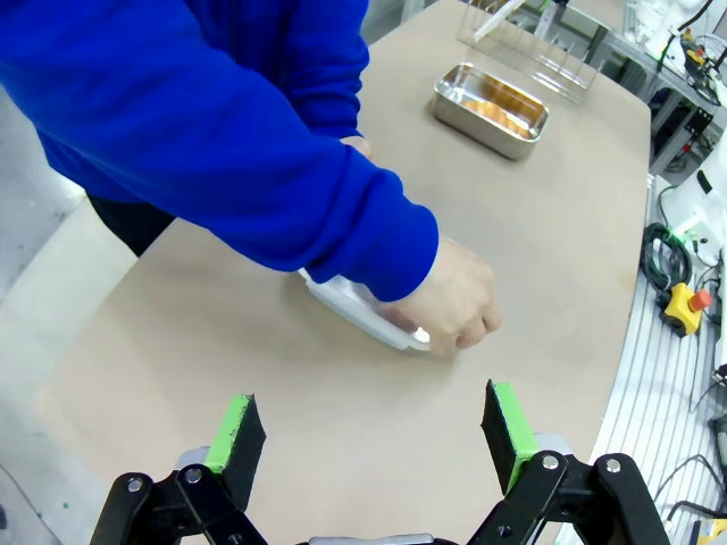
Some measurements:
The blue sleeve at (226, 149) sits 24.2 centimeters from the camera.
Between the spot at (165, 467) and the spot at (122, 148), the object deeper in the scene is the spot at (165, 467).
The image puts the spot at (702, 330) at a depth of 67.4 centimeters.
The image puts the spot at (308, 400) at a depth of 41.8 centimeters.
Of the spot at (401, 228) and the spot at (248, 141), the shallower in depth is the spot at (248, 141).
The camera sees the spot at (711, 376) at a depth of 62.9 centimeters.
The segment joining the blue sleeve at (226, 149) and the spot at (401, 228) has a length of 13.9 centimeters.
